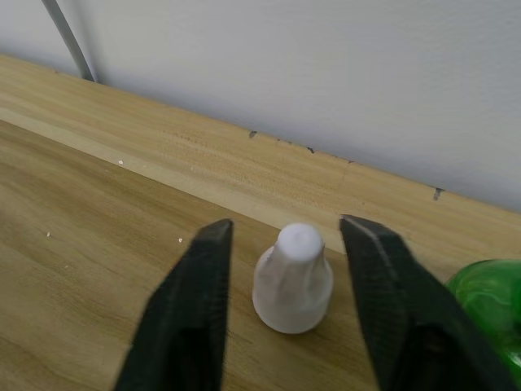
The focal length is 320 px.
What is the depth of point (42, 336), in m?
0.116
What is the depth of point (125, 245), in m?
0.140
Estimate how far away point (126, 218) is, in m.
0.149
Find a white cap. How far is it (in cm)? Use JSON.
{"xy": [288, 305], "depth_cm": 10.3}
